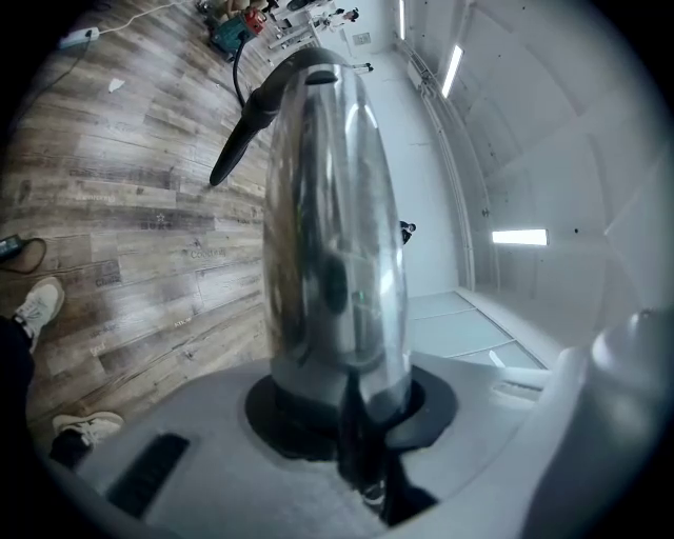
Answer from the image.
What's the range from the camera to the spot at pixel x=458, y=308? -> 251.9 centimetres
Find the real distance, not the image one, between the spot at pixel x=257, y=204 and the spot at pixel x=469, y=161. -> 431.7 centimetres
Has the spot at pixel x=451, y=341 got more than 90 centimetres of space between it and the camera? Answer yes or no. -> yes
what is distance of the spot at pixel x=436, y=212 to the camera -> 335.7 centimetres
